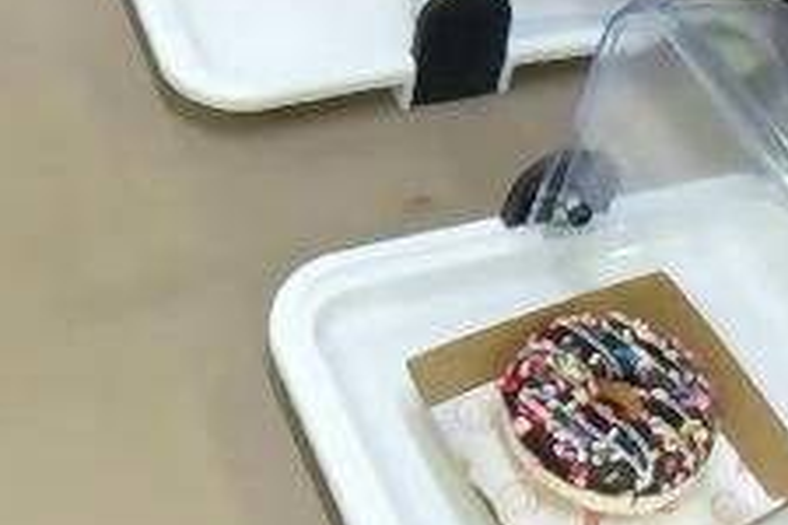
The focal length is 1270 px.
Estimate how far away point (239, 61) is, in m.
0.666
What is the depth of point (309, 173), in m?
0.637
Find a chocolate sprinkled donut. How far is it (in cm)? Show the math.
Position in the image: (611, 400)
Edges: (509, 413), (712, 413)
Span in the image = 712 - 509 = 203 px
Actual span ≈ 8.9 cm
Depth = focal length · actual span / span in the image = 1270 · 8.9 / 203 = 55.7 cm
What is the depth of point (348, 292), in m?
0.564
